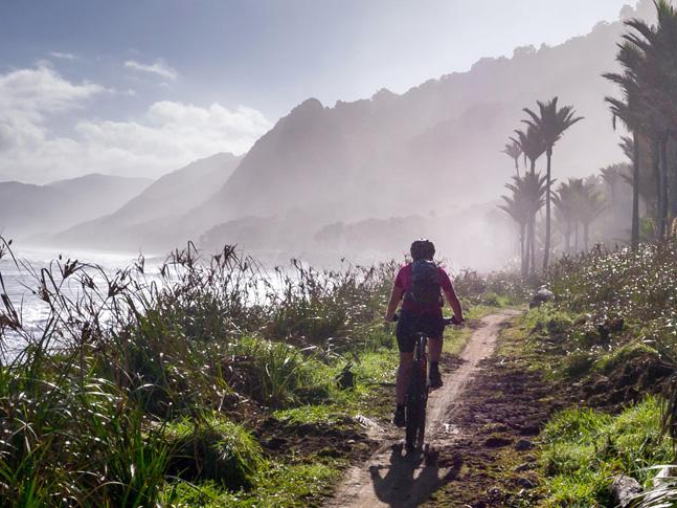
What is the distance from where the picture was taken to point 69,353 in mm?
5890

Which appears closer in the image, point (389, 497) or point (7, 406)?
point (7, 406)

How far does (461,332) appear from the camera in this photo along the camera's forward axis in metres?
14.7

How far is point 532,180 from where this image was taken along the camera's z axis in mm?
44190

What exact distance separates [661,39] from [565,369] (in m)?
23.2

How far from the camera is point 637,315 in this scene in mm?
10531

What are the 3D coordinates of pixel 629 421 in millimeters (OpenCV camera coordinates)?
(2578, 1484, 5258)

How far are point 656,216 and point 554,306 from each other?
82.7 feet

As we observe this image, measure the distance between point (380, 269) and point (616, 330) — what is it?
8.70m

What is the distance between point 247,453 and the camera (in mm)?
5086

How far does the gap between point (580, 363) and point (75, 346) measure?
682 cm

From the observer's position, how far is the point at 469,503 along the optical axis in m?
4.57

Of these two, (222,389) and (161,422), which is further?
(222,389)

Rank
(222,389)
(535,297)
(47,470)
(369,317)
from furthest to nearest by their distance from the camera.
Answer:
(535,297) > (369,317) > (222,389) > (47,470)

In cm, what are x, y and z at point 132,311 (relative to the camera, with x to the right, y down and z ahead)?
(-206, 57, 589)

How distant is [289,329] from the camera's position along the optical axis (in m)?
10.4

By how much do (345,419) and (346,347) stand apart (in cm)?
463

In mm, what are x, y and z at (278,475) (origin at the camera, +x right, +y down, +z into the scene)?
(-515, 1906, 5107)

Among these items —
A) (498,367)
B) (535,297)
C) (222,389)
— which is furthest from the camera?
(535,297)

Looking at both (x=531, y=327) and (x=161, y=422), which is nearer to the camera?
(x=161, y=422)

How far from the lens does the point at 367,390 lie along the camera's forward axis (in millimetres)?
8385

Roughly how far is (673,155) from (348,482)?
42.2 metres

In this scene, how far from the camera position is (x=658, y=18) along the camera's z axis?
84.7 feet
